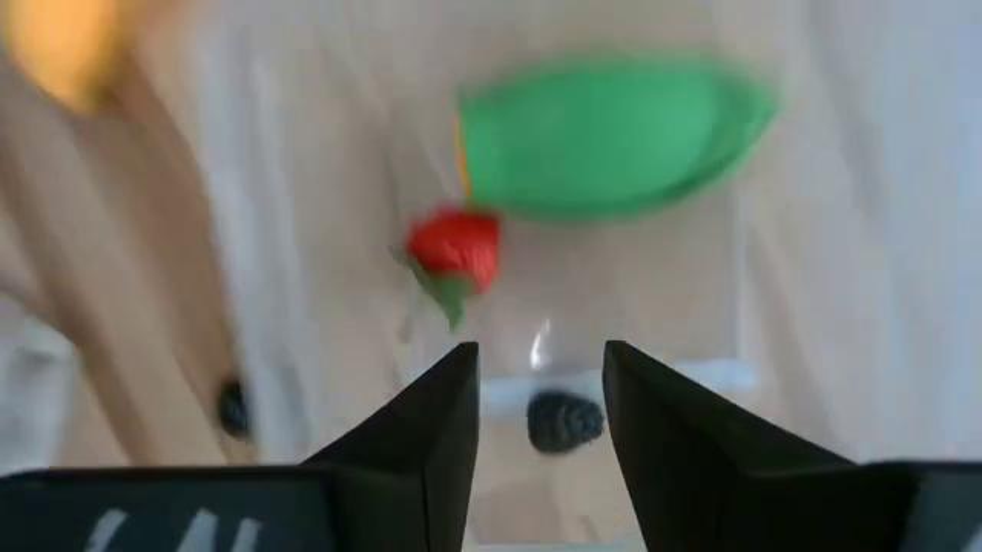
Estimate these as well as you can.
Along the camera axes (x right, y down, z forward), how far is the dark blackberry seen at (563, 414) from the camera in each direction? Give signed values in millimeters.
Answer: 22, 48, 173
